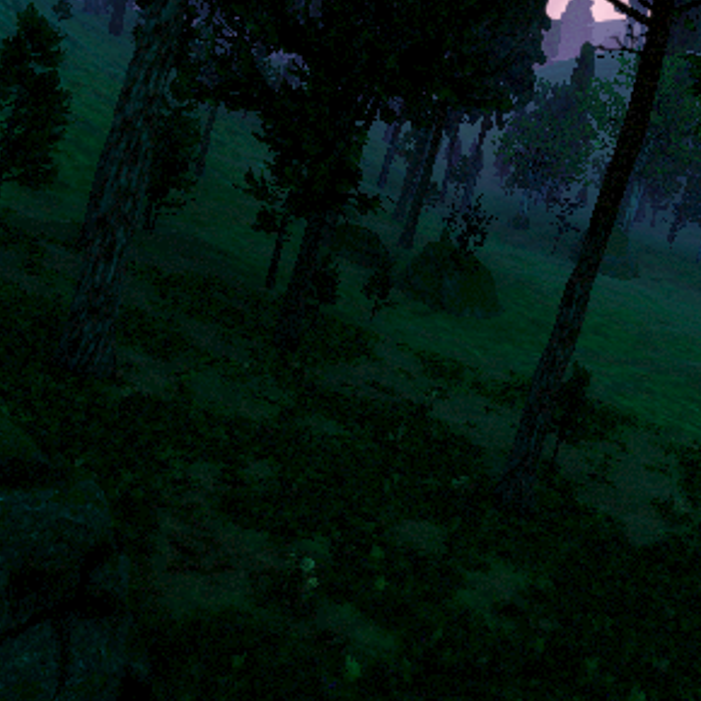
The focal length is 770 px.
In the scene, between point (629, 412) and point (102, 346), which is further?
point (629, 412)

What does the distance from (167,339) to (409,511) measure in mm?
12456

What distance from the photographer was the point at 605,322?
5753 cm

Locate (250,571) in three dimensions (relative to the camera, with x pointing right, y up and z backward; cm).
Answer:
(-152, -331, -1298)

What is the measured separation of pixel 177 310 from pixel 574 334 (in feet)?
53.5

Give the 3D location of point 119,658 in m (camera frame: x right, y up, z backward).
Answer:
(-2.41, -3.16, -9.09)

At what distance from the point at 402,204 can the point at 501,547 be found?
59.2 m

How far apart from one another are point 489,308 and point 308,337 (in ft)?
66.5

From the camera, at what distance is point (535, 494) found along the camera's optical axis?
23.2 metres

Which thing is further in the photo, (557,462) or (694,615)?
(557,462)

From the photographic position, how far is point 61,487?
27.9ft

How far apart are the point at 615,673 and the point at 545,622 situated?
1.76 m

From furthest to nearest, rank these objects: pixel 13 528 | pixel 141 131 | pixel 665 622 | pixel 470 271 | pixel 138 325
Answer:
pixel 470 271 → pixel 138 325 → pixel 141 131 → pixel 665 622 → pixel 13 528

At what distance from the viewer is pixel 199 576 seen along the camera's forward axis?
41.0ft

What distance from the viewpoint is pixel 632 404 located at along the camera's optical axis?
3916 cm

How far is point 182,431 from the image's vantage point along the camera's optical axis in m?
18.9

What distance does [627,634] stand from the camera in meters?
15.0

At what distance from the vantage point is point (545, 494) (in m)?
23.3

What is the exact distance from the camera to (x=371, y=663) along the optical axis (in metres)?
11.0

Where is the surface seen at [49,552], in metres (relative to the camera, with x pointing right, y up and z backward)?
(-2.96, -1.91, -8.36)

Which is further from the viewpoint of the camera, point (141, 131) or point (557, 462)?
point (557, 462)

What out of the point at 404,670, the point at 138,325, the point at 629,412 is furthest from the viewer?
the point at 629,412

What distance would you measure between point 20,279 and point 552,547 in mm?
19538
